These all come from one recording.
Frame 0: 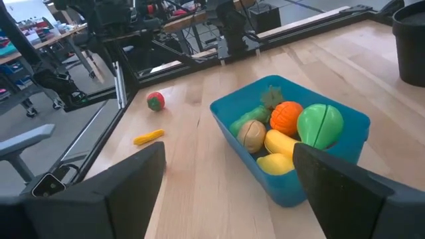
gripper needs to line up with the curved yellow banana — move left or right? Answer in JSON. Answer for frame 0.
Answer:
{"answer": "left"}
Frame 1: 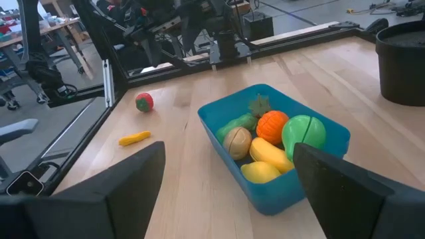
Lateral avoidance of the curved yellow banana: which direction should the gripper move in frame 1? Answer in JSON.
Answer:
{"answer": "right"}
